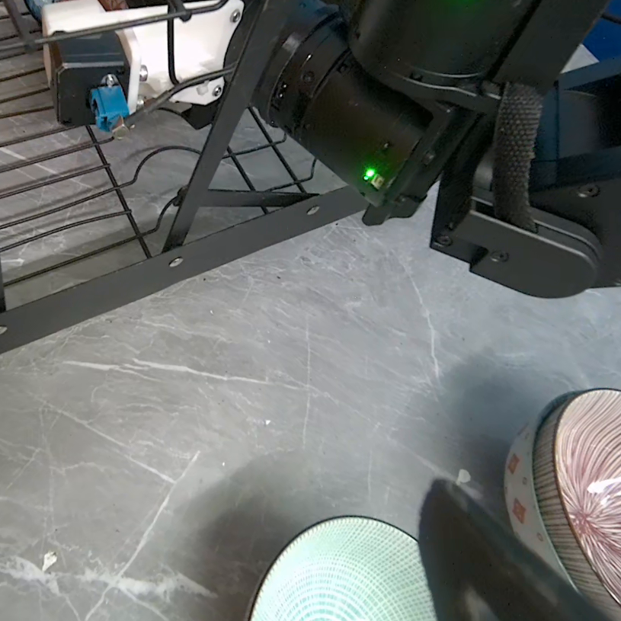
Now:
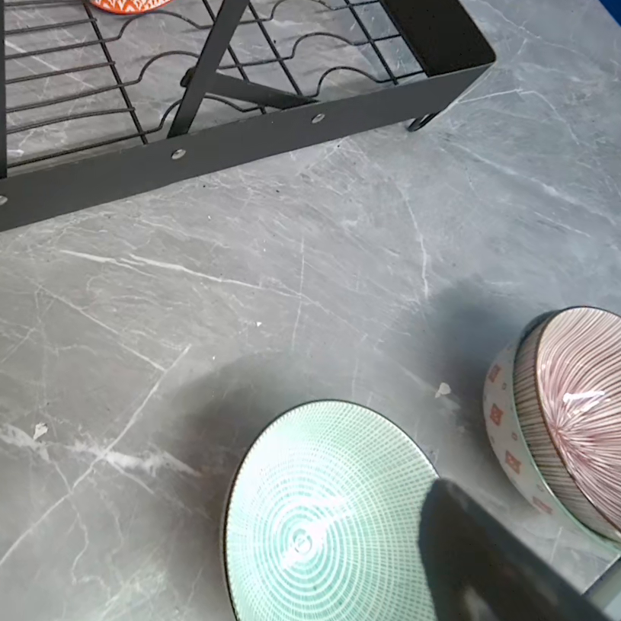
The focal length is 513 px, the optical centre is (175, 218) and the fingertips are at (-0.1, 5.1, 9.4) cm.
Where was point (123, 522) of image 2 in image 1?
out of view
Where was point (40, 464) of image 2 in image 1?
[50, 598]
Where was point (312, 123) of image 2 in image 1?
[307, 215]
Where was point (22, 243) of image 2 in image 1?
[25, 357]
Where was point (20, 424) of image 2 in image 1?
[29, 555]
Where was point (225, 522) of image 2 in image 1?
out of view
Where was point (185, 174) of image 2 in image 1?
[184, 276]
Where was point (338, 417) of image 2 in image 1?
[355, 532]
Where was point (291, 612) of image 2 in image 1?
out of view
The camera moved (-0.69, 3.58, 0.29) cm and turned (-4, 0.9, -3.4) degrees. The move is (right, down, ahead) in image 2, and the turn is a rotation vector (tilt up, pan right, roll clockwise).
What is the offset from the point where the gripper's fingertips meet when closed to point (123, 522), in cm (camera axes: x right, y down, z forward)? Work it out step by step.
Same point in image 1: out of view, so can't triangulate
Depth ≈ 25.2 cm
Right of the camera ≈ -2.6 cm
Down from the camera ≈ 14.0 cm
From the fingertips = (right, down, depth) − fingertips = (-2.6, 14.0, 25.2) − (-0.1, 5.1, 9.4) = (-2.5, 8.9, 15.8) cm
If I closed now, would that point be between the fingertips? no
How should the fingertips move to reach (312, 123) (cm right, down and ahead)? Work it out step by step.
Same point in image 1: (307, 215)
Lens distortion: small, but non-square pixels can throw off triangulation
Depth ≈ 32.3 cm
Right of the camera ≈ 8.6 cm
Down from the camera ≈ -5.6 cm
From the fingertips = (right, down, depth) − fingertips = (8.6, -5.6, 32.3) − (-0.1, 5.1, 9.4) = (8.7, -10.7, 22.9) cm
If I closed now, would that point be between the fingertips? no
